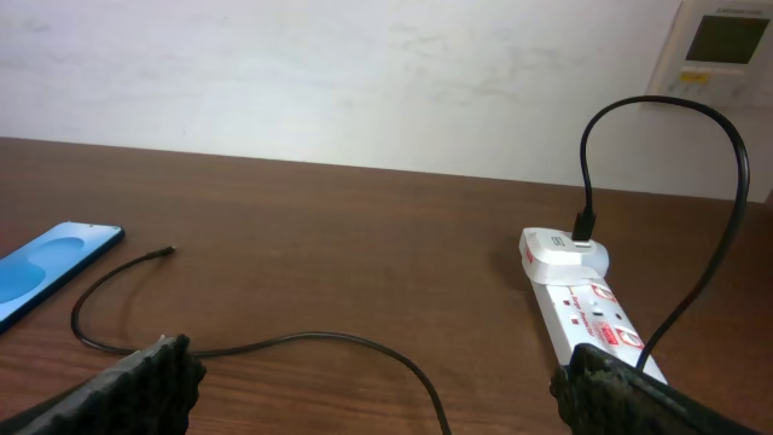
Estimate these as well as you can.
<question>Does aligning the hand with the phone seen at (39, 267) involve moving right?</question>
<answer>nope</answer>
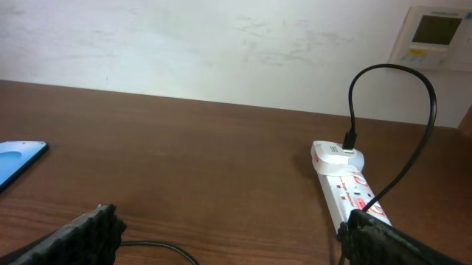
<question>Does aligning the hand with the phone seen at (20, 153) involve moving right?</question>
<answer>nope</answer>
